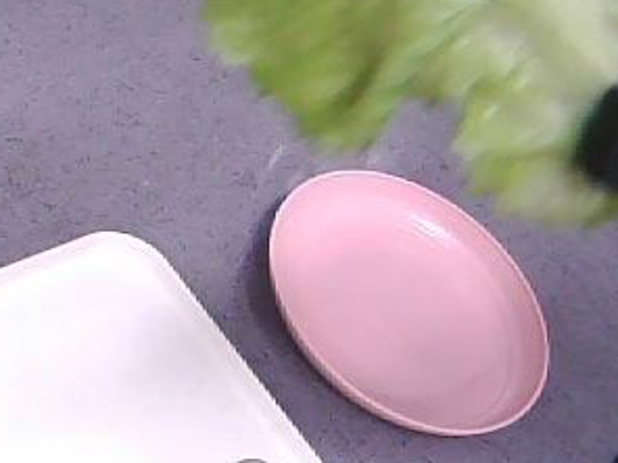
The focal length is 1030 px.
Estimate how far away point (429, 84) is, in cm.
22.2
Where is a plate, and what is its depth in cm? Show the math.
Pixel: (401, 299)
Opposite edges: (293, 192), (519, 418)
Apparent size = √((519 - 293)² + (418 - 192)²) = 320 px
Physical size ≈ 19.7 cm
Depth = focal length · physical size / apparent size = 1030 · 19.7 / 320 = 63.4 cm
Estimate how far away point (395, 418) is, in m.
0.58
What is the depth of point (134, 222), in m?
0.63
